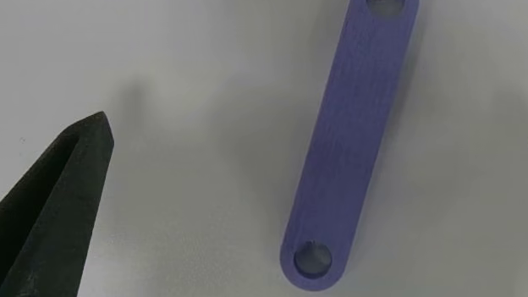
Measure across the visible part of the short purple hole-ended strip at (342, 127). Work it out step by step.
True span ≈ 1.8 cm
Edge pixels: (316, 120), (382, 138)
Span in pixels = sqrt((382 - 316)^2 + (138 - 120)^2) = 68 px
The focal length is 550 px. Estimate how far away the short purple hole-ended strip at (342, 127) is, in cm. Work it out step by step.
Distance = focal length * true span / span in pixels = 550 * 1.8 / 68 = 14.6 cm
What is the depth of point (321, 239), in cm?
14.4
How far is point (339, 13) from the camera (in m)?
0.156
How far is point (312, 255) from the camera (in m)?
0.149
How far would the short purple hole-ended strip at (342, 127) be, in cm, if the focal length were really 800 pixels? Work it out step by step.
Distance = focal length * true span / span in pixels = 800 * 1.8 / 68 = 21.2 cm
